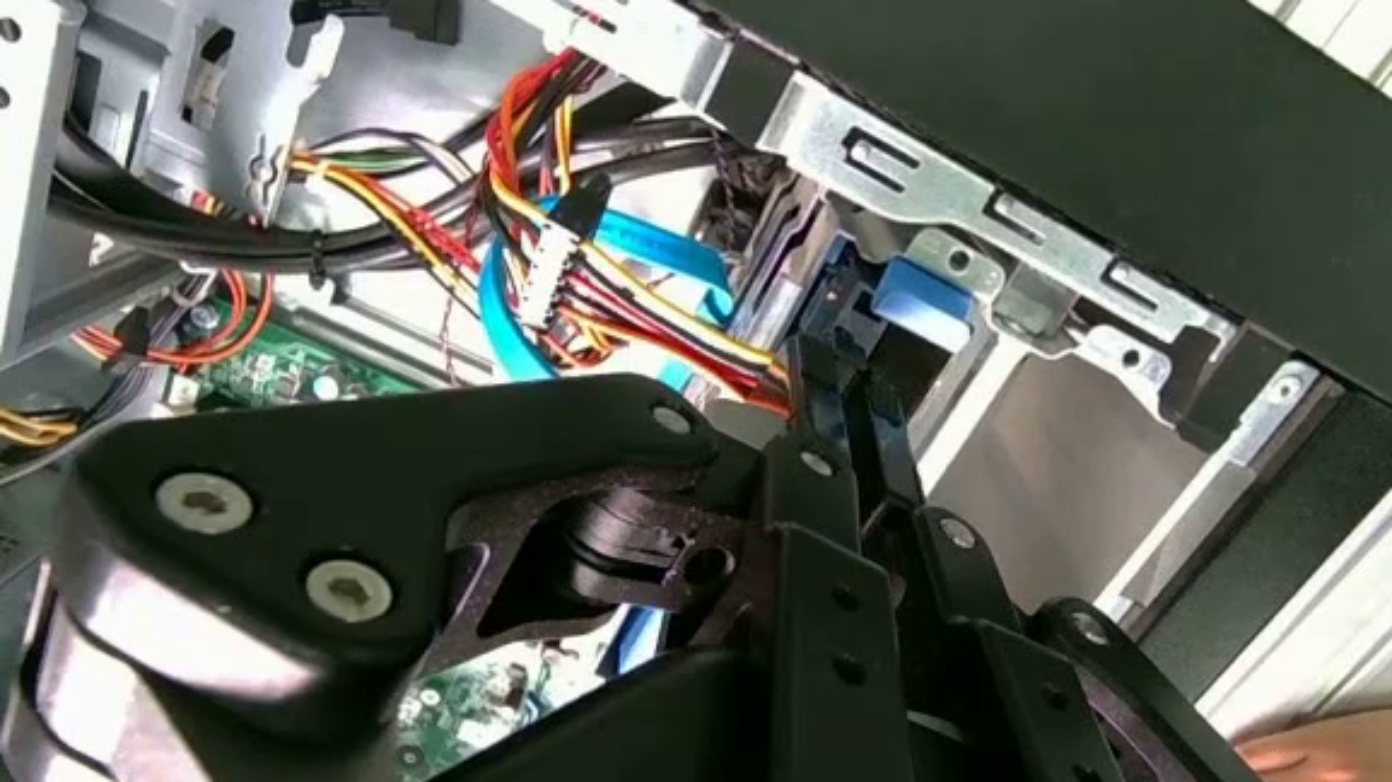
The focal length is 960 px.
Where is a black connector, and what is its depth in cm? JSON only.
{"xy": [425, 15], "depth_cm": 27.6}
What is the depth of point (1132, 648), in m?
0.13
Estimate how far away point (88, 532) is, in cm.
6.4
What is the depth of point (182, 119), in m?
0.24
